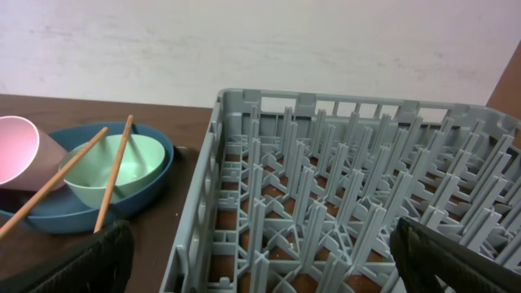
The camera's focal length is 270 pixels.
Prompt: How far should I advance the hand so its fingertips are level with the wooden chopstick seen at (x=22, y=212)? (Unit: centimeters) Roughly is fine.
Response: ~11 centimeters

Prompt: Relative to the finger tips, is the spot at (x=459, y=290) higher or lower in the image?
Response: lower

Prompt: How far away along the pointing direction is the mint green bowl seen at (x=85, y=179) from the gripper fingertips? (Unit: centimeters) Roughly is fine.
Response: ~22 centimeters

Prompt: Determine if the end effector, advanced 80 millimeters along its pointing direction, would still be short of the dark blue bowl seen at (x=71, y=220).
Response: yes

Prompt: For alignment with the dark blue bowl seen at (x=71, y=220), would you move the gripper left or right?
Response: left

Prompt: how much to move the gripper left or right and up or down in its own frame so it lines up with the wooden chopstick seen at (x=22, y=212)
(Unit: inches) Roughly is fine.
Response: 8 inches left and 3 inches down

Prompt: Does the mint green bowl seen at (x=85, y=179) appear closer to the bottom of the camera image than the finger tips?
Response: no

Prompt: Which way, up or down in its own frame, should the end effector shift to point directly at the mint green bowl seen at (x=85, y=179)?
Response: down

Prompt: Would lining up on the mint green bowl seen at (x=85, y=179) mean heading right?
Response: no

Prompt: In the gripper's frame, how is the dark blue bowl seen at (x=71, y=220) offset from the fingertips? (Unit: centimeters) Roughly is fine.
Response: 18 centimeters left, 10 centimeters down and 13 centimeters forward

